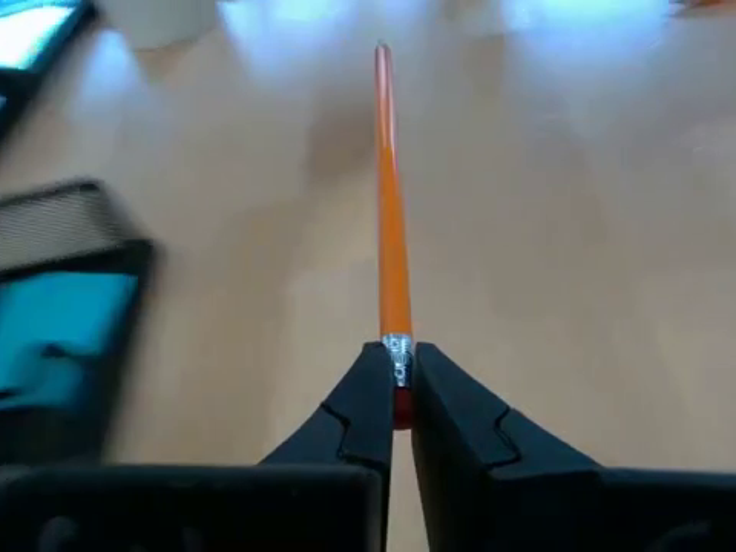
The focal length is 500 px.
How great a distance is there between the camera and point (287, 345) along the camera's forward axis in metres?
0.208

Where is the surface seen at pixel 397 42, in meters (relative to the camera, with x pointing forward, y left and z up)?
(0.335, -0.020, 0.157)

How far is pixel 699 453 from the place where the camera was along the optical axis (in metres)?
0.154

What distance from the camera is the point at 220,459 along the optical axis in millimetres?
183

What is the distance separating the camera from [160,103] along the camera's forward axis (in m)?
0.353

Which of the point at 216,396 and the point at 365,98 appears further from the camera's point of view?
the point at 365,98

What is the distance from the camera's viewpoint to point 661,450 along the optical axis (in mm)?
157

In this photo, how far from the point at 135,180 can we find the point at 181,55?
0.146 m

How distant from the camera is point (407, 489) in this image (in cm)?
16.5

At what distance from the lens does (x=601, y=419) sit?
16.5 cm

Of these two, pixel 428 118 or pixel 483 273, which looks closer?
pixel 483 273

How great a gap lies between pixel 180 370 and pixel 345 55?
0.780 ft

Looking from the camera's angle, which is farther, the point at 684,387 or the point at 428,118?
the point at 428,118

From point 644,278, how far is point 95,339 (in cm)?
22.8

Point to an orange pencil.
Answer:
(390,200)

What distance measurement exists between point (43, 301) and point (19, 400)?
62 mm

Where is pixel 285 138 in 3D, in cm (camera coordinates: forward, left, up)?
(29.5, 4.9, 8.2)

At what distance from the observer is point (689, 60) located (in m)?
0.264
